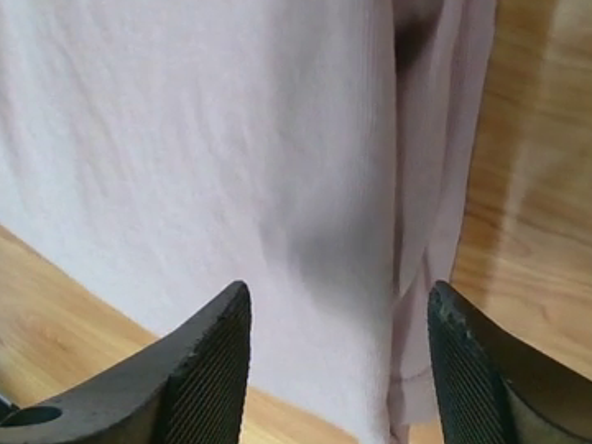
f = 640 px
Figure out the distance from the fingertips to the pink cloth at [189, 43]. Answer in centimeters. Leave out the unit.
6.7
